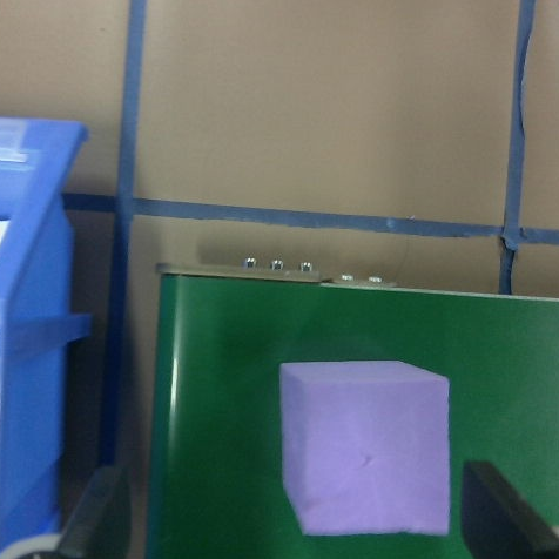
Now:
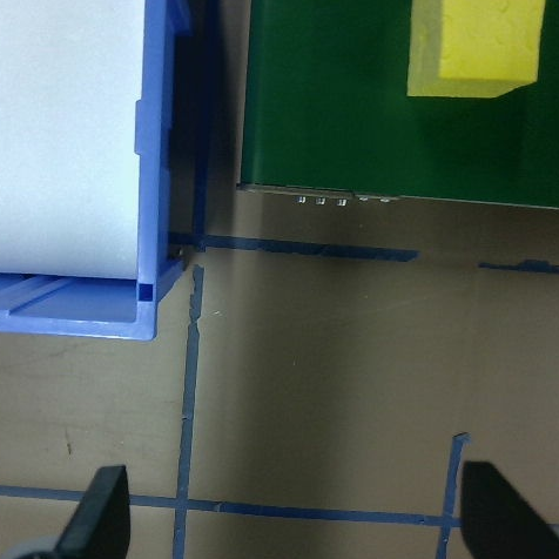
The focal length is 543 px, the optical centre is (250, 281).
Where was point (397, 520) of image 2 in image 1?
out of view
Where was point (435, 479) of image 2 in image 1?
out of view
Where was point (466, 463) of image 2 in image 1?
on the gripper
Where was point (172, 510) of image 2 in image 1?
out of view
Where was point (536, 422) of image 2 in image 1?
out of view
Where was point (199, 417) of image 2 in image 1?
out of view
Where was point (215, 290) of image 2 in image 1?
out of view
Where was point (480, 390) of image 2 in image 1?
out of view
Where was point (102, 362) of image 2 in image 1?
out of view
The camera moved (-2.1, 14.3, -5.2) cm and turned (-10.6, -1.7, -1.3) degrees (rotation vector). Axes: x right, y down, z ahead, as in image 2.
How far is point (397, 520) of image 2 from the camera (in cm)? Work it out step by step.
Same point in image 1: out of view, so can't triangulate
Depth ≈ 48.9 cm
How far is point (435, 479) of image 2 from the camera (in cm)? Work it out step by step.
Same point in image 1: out of view, so can't triangulate
Depth ≈ 48.3 cm
